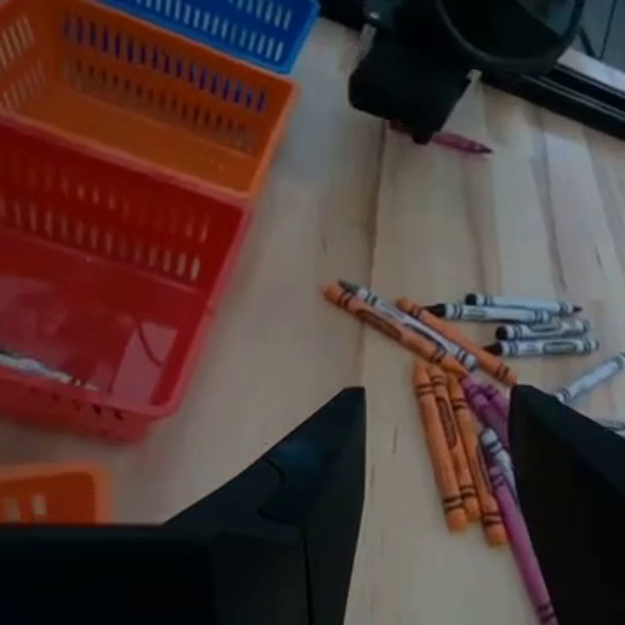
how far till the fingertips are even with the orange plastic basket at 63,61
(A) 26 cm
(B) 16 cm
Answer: A
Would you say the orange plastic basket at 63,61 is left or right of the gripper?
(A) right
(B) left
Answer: B
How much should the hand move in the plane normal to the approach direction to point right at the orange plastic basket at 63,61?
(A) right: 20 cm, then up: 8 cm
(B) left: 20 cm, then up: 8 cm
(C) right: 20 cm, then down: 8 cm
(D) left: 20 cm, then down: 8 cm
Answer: B
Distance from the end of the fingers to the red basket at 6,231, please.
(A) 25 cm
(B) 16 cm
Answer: A
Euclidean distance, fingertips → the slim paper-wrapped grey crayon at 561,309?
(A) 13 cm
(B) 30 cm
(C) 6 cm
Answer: B
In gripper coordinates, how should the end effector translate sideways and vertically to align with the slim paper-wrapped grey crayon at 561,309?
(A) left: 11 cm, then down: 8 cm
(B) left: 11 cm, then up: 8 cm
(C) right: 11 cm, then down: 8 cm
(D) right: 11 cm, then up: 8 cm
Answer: C
